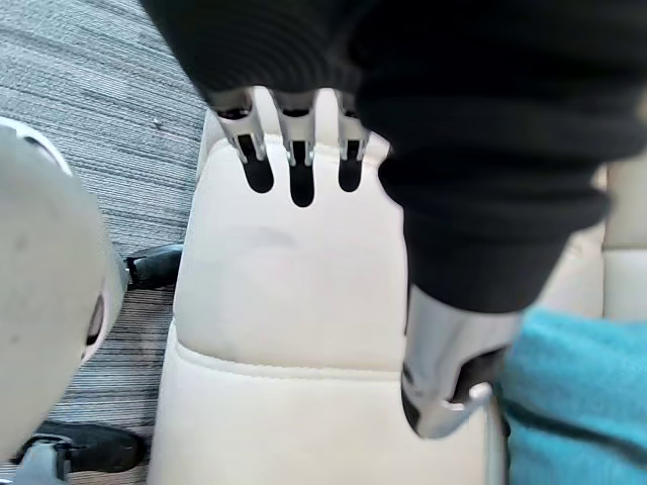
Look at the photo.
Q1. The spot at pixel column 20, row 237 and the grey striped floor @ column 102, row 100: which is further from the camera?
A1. The grey striped floor @ column 102, row 100 is the more distant one.

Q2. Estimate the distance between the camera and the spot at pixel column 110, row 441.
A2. Around 479 mm.

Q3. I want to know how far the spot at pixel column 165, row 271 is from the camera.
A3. Roughly 514 mm from the viewpoint.

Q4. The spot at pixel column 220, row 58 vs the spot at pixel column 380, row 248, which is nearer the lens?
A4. the spot at pixel column 220, row 58

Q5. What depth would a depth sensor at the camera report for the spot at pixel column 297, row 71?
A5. It's roughly 71 mm from the lens.

